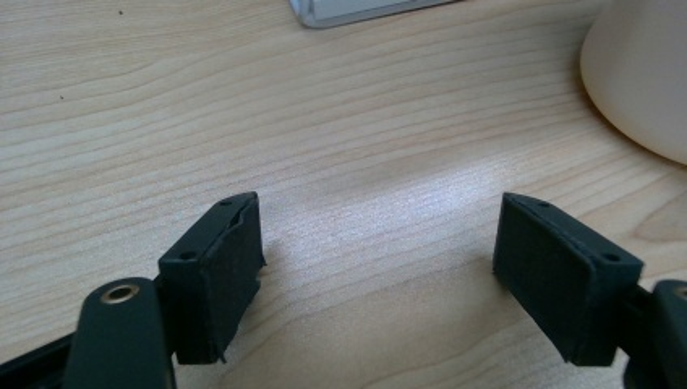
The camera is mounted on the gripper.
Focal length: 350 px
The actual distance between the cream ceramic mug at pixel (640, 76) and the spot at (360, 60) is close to 9.8 cm.
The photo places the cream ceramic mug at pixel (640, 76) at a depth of 11.4 cm.
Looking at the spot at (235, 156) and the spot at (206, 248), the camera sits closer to the spot at (206, 248).
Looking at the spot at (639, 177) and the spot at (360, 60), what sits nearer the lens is the spot at (639, 177).
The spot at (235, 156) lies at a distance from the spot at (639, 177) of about 14.2 cm.
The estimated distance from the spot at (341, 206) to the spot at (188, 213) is 5.0 cm.
